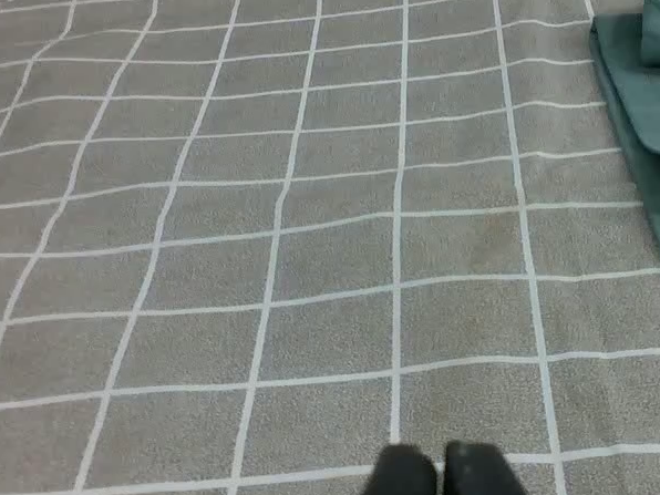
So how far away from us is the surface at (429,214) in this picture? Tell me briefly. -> 38.5 cm from the camera.
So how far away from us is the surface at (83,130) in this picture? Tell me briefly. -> 48.1 cm from the camera.
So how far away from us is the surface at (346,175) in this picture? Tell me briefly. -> 41.6 cm from the camera.
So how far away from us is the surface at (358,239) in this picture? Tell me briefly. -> 38.0 cm from the camera.
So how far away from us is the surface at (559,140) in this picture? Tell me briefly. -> 41.1 cm from the camera.
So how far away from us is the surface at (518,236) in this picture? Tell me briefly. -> 36.4 cm from the camera.
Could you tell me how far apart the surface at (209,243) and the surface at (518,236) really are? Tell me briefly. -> My estimate is 12.0 cm.
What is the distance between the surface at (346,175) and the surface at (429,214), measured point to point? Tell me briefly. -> I get 4.8 cm.
